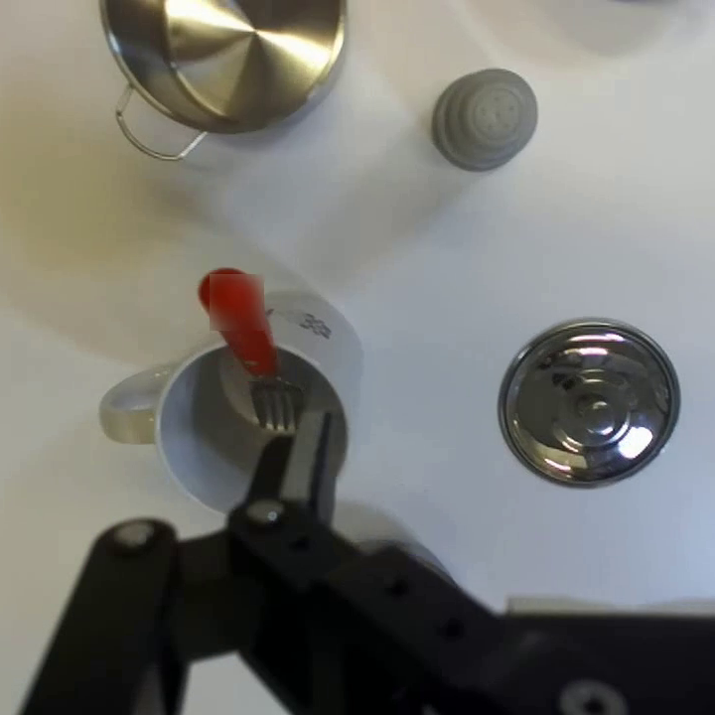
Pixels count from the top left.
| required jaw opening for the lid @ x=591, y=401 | 97 mm |
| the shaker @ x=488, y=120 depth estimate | 287 mm |
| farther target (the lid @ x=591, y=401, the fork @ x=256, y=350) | The lid |
